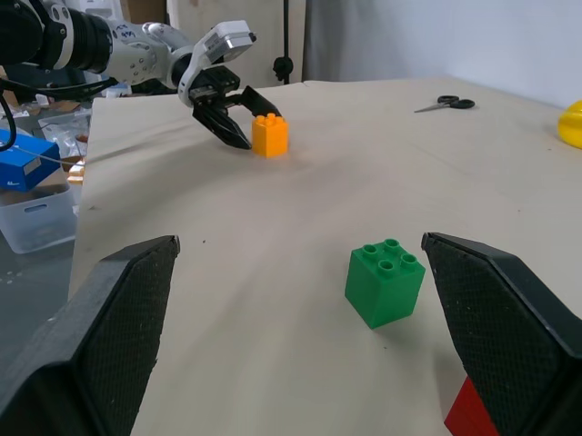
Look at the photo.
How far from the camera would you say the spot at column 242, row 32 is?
about 38.2 centimeters

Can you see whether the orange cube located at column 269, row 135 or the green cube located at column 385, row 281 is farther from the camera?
the orange cube

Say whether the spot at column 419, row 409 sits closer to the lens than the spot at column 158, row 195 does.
yep

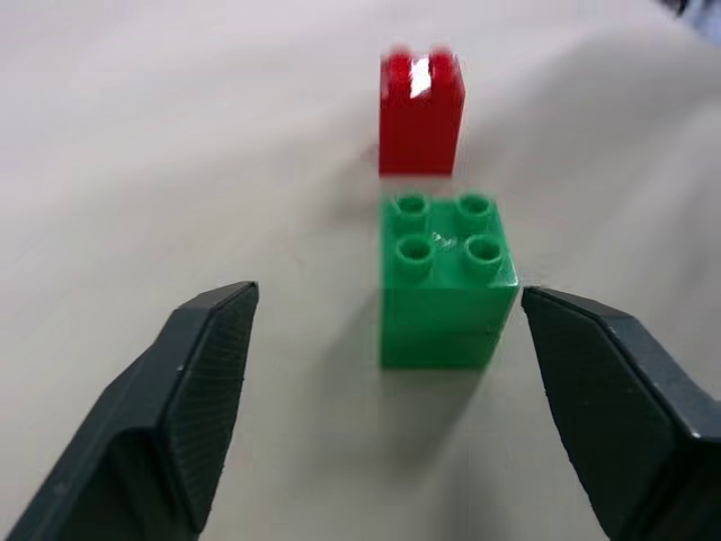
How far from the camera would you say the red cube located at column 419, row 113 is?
about 18.5 centimeters

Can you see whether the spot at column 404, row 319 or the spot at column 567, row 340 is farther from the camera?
the spot at column 404, row 319

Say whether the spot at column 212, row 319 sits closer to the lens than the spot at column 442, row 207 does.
yep

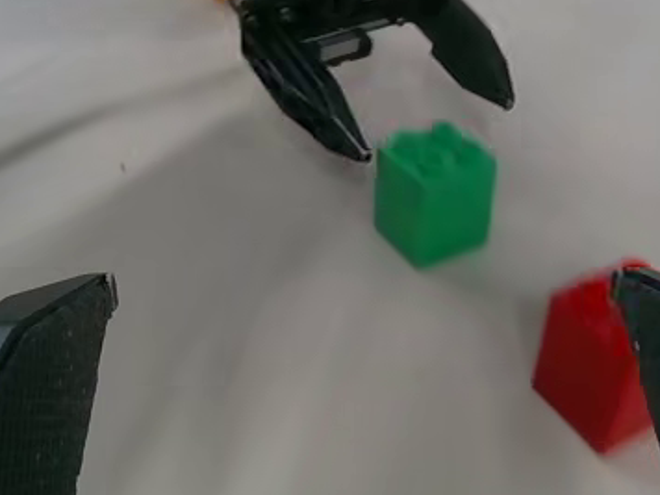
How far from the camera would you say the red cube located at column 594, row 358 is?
about 18.6 centimeters

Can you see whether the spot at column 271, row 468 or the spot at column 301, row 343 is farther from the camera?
the spot at column 301, row 343

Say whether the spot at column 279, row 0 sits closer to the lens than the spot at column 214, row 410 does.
nope

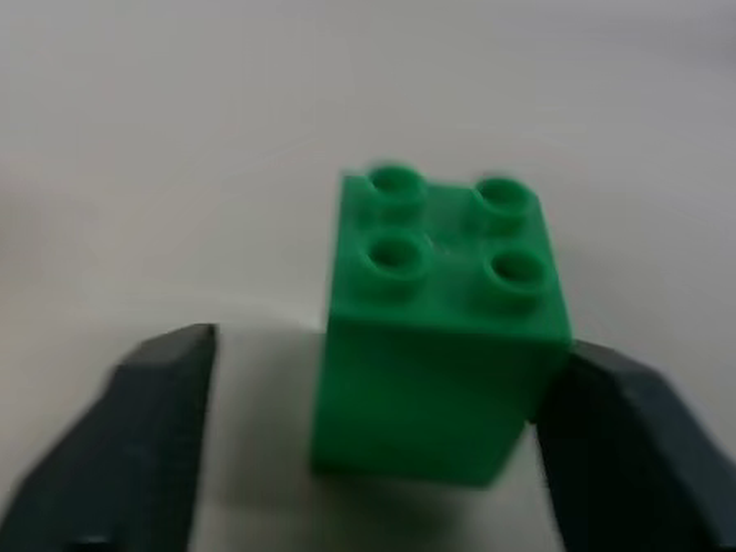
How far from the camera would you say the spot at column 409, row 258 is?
about 8.7 centimeters

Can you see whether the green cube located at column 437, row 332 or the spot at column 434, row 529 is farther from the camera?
the spot at column 434, row 529

